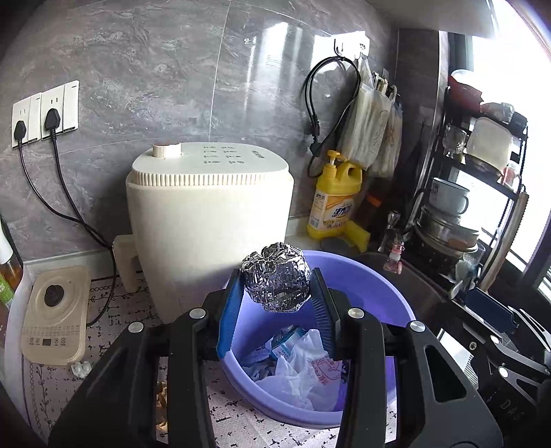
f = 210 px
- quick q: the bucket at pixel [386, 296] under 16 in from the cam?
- Yep
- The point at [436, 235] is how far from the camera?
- 18.2 in
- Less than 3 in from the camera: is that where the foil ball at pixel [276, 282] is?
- Nope
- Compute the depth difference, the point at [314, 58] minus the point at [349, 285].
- 5.4 in
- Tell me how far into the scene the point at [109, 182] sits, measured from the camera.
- 11.8 in
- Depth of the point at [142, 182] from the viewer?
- 6.6 in
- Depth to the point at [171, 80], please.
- 11.0 in
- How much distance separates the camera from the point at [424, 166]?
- 20.9 in
